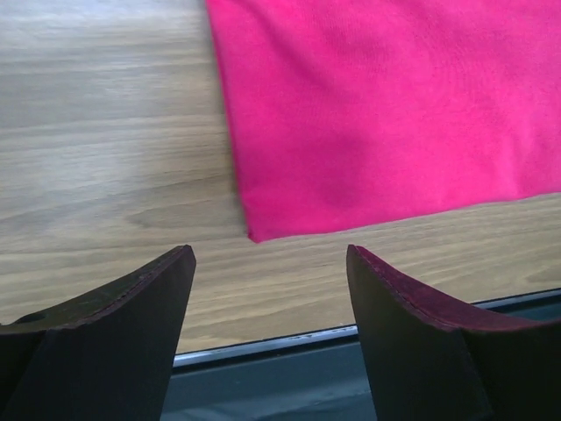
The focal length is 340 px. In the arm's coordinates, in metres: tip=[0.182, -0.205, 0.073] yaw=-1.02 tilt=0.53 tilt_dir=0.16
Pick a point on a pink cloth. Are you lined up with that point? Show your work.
Pink cloth: at (374, 111)
Going straight down, the gripper lands at: (251, 205)
Error right in the picture ≈ 0.071 m
Error up in the picture ≈ 0.051 m
Picture right, in the arm's axes = (cos(yaw), sin(yaw)) = (cos(-1.02), sin(-1.02)) = (0.523, -0.852)
Picture up, in the arm's axes = (-sin(yaw), cos(yaw)) = (0.852, 0.523)
Move = error right × picture right + error up × picture up = 0.071 × (0.523, -0.852) + 0.051 × (0.852, 0.523) = (0.081, -0.034) m
Goal = tip + move = (0.182, -0.205) + (0.081, -0.034) = (0.263, -0.239) m
Length of the move = √(0.081² + (-0.034)²) = 0.088 m
Lined up (within 0.02 m)? 0.088 ≥ 0.02, so no
